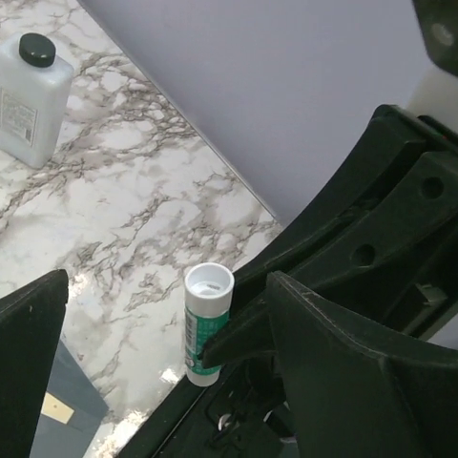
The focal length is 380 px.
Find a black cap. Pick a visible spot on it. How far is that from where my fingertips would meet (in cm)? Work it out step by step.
Where the fingertips would meet: at (165, 280), depth ≈ 14.9 cm
Black cap: at (36, 48), depth ≈ 38.2 cm
Ahead = object depth - fingertip depth = 38.2 - 14.9 = 23.3 cm
Right of the fingertips ≈ -14.3 cm
Down from the fingertips ≈ -21.0 cm
Straight-line distance = sqrt(ahead^2 + right^2 + down^2) = sqrt(23.3^2 + (-14.3)^2 + (-21.0)^2) = 34.5 cm
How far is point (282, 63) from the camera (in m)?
0.582
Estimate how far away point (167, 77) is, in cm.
72.8
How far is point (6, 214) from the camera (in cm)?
47.6
